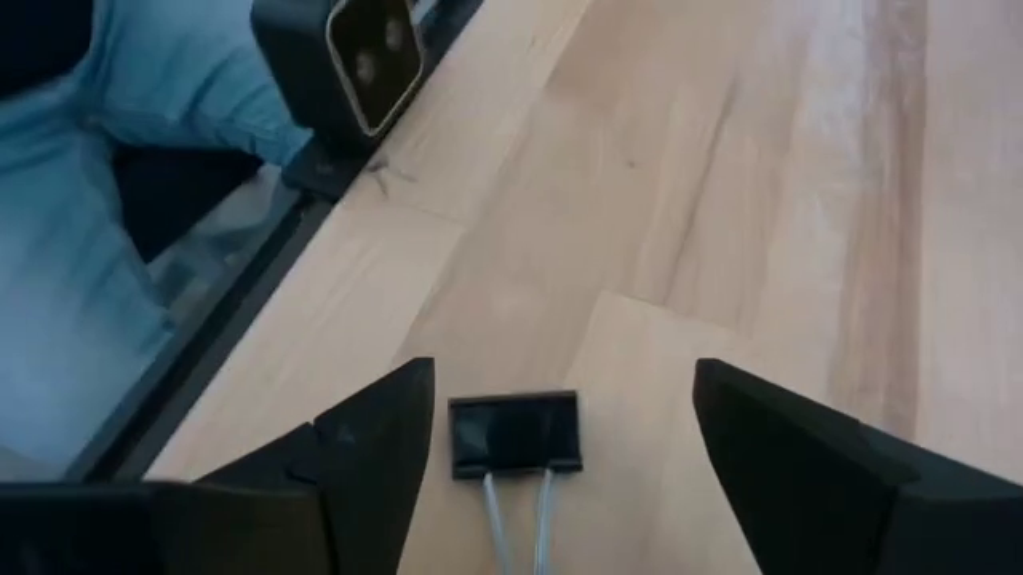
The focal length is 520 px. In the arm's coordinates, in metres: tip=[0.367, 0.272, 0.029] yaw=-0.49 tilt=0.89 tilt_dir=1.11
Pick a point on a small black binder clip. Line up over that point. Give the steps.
Small black binder clip: at (512, 438)
Spot straight below the gripper: (556, 422)
Gap right in the image ≈ -0.012 m
Gap up in the image ≈ -0.004 m
Image right, in the arm's axes = (cos(yaw), sin(yaw)) = (cos(-0.49), sin(-0.49)) = (0.882, -0.471)
Image up, in the arm's axes = (-sin(yaw), cos(yaw)) = (0.471, 0.882)
Move = gap right × image right + gap up × image up = -0.012 × (0.882, -0.471) + (-0.004) × (0.471, 0.882) = (-0.012, 0.002) m
Goal = tip + move = (0.367, 0.272) + (-0.012, 0.002) = (0.355, 0.274) m
Distance to move = √((-0.012)² + 0.002²) = 0.012 m
Already lined up (within 0.02 m)? 0.012 < 0.02, so yes
